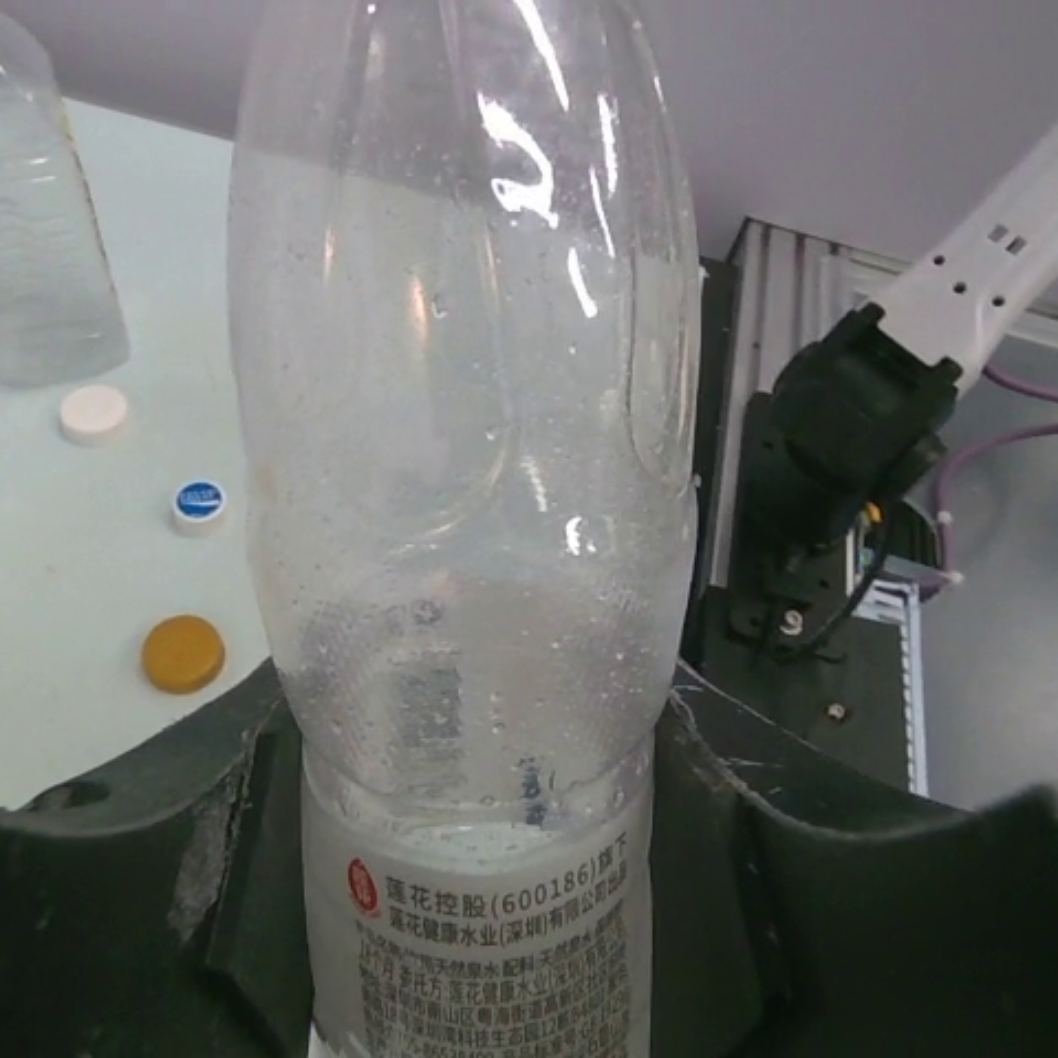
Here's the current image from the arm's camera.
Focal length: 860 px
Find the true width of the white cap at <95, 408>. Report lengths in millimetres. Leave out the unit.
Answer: 38
